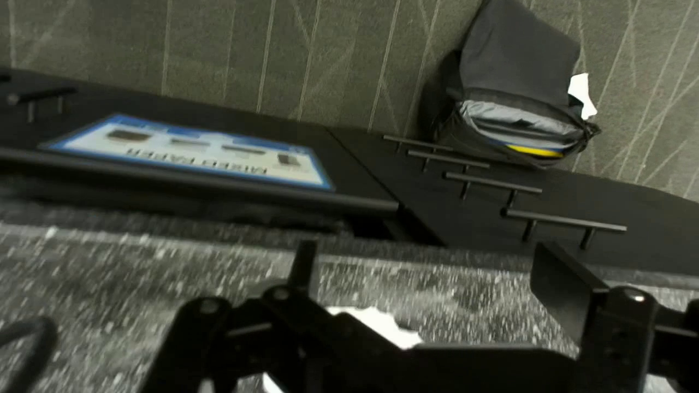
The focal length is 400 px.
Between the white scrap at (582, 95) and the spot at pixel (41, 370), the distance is 135.5 centimeters.
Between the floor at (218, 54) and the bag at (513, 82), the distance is 73.8 centimeters.
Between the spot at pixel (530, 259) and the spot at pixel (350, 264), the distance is 15.4 centimeters.
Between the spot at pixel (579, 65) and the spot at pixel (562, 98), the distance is 20.1 centimeters.
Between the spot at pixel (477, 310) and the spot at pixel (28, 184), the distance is 41.3 centimeters.
